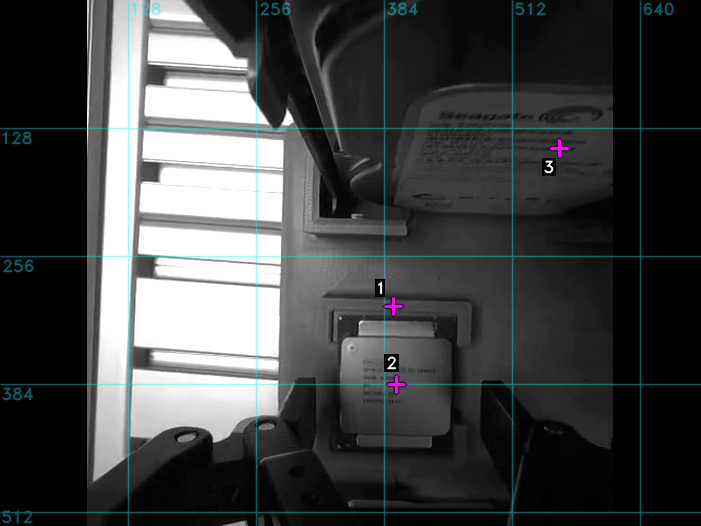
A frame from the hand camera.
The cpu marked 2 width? Somewhere near 42 mm.
